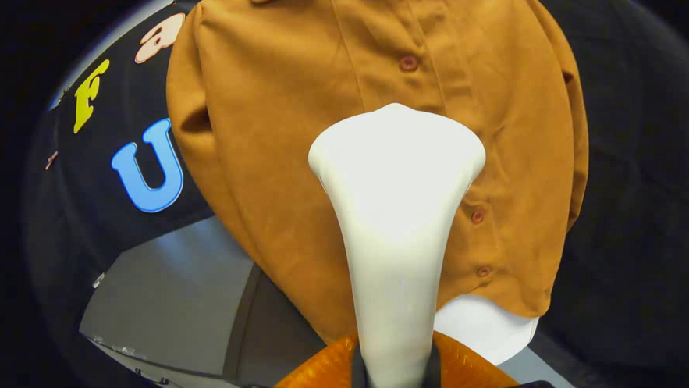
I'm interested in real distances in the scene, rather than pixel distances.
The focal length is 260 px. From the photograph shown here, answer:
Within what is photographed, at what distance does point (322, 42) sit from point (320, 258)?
0.754ft

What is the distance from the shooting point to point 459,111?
0.661ft

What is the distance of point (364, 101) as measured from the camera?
20.7cm

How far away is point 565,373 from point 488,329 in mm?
884

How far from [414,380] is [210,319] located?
0.576 feet

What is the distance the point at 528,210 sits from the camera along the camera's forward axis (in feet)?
0.719

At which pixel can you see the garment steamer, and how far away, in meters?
(396, 247), 0.100 meters

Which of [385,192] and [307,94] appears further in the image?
[307,94]

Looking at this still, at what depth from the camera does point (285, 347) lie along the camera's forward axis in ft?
0.684

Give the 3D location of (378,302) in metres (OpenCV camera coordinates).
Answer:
(0.013, 0.052, 0.097)

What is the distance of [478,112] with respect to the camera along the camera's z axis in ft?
0.658

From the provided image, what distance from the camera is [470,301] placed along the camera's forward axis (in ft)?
0.864

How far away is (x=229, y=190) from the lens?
8.92 inches

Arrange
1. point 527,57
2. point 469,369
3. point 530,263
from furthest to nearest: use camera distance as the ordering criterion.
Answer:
1. point 530,263
2. point 527,57
3. point 469,369

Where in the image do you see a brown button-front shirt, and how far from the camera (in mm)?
(282, 107), 209 mm

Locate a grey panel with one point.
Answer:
(180, 303)

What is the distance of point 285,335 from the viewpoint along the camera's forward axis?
221mm

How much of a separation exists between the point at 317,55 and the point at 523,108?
0.202 metres

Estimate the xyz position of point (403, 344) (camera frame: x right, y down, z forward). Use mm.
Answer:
(23, 74, 90)
